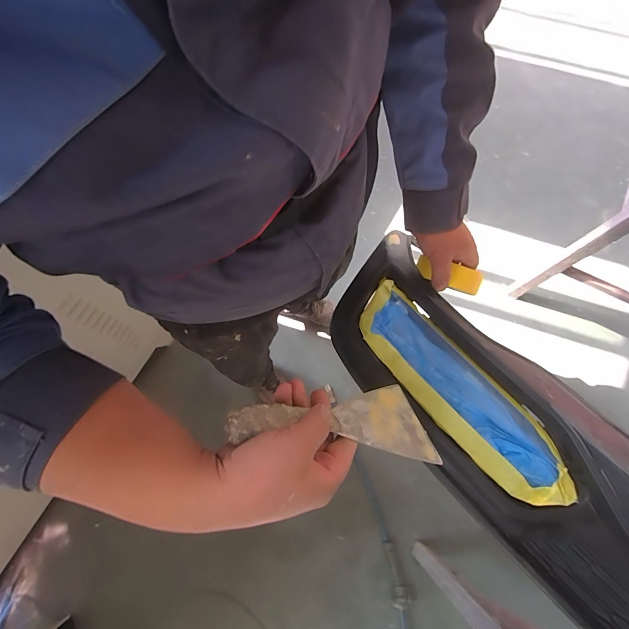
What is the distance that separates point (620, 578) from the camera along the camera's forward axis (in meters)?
0.324

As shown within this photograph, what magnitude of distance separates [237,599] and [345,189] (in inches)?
50.25

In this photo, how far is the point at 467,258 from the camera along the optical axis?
438 millimetres

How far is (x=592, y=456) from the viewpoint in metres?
0.333

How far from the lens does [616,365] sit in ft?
3.908

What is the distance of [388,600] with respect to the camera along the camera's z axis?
3.180ft

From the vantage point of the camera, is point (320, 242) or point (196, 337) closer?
point (320, 242)

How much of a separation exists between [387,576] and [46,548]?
102.8 centimetres

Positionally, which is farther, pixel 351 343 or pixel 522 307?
pixel 522 307

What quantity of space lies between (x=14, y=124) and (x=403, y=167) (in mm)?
347

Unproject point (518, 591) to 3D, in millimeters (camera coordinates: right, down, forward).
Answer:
(669, 911, 1118)

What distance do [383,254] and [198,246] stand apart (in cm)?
37.5

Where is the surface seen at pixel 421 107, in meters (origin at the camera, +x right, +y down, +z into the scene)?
(0.103, -0.199, 0.328)

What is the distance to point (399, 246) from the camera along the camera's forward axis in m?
0.538

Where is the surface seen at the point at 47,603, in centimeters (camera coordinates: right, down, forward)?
(-80.0, 86.9, 102.2)

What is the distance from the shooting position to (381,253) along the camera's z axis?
537 mm

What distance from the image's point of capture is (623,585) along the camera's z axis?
1.058ft

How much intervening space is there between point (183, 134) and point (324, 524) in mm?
1128

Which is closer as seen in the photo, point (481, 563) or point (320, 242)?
point (320, 242)

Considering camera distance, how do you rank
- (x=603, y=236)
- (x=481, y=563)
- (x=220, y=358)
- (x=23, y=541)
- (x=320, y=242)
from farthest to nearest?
(x=481, y=563), (x=23, y=541), (x=603, y=236), (x=220, y=358), (x=320, y=242)

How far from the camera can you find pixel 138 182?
0.138 m

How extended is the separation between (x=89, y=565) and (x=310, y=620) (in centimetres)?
70.1

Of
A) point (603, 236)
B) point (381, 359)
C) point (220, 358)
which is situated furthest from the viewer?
point (603, 236)
